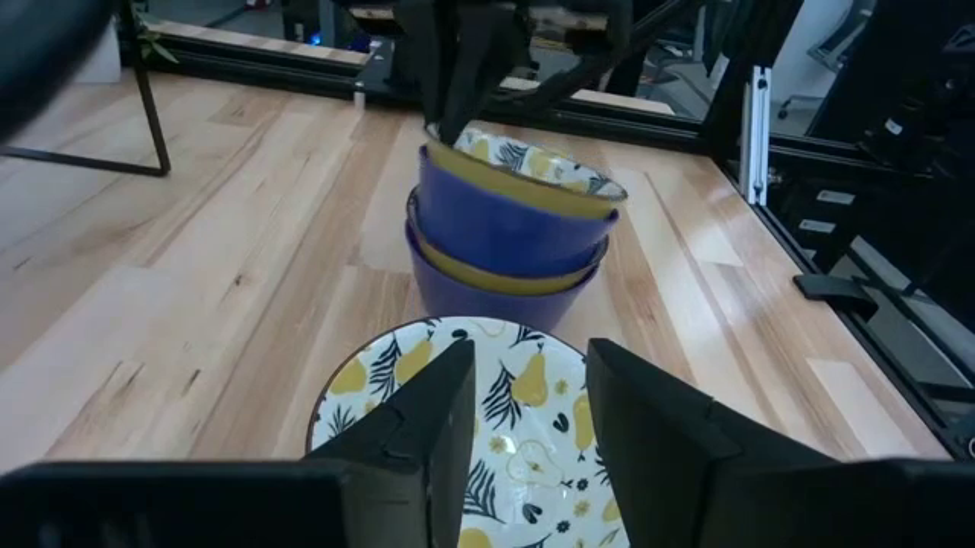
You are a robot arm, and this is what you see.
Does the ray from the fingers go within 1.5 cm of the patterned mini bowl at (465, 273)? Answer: No.
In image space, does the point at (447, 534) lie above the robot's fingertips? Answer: No.
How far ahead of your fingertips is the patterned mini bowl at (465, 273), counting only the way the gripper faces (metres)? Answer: 0.127
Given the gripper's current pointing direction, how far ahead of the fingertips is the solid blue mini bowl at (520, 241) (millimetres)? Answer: 115
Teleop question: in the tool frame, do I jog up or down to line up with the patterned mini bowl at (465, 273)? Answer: down
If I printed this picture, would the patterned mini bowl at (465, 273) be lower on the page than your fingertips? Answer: No.
